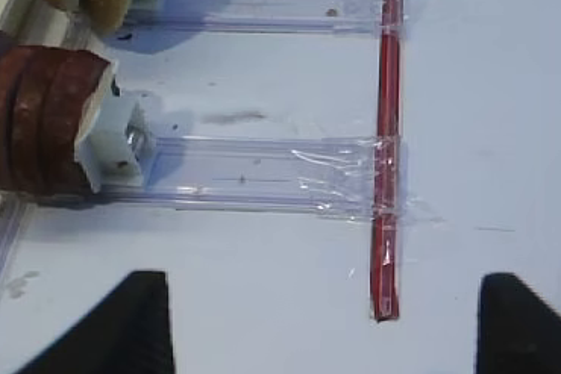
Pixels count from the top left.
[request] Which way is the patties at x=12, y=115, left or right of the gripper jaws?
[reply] left
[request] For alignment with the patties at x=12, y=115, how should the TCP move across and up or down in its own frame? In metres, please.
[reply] 0.123 m to the left, 0.031 m down
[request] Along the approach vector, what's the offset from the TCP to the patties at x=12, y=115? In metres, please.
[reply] 0.177 m
